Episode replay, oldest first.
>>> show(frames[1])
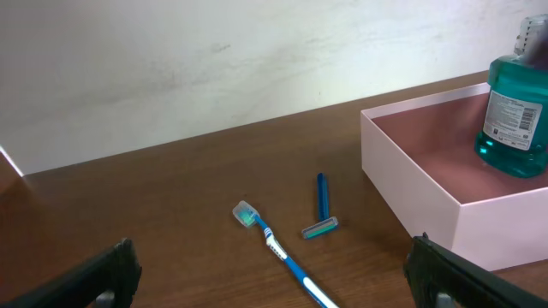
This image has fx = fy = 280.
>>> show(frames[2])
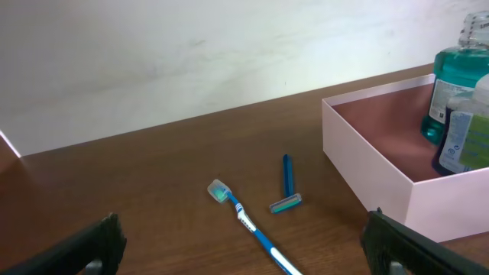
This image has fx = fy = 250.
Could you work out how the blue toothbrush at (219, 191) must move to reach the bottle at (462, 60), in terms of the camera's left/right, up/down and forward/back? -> Right by 29 centimetres, then up by 17 centimetres, then back by 6 centimetres
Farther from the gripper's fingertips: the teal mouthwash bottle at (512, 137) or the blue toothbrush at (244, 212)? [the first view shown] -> The teal mouthwash bottle
